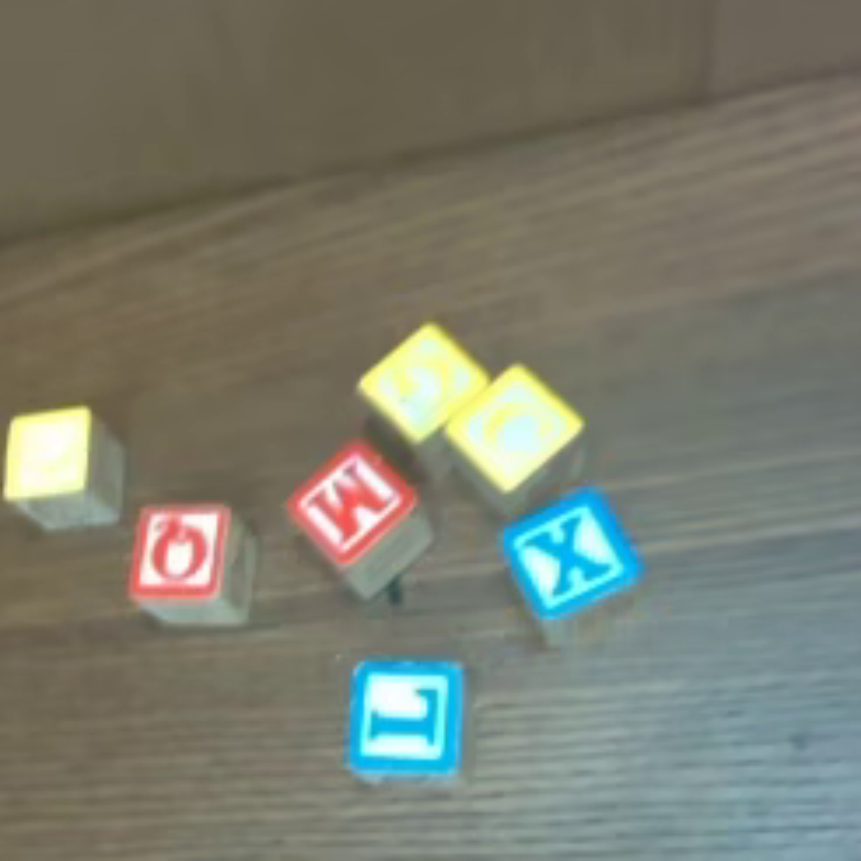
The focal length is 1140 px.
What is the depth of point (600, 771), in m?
0.321
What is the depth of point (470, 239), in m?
0.391
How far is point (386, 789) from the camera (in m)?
0.338
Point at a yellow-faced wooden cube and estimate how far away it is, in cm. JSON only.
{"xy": [516, 432], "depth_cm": 32.8}
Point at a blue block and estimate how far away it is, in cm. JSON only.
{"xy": [407, 694], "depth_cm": 31.3}
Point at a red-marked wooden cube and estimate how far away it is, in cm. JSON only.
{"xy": [355, 509], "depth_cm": 33.7}
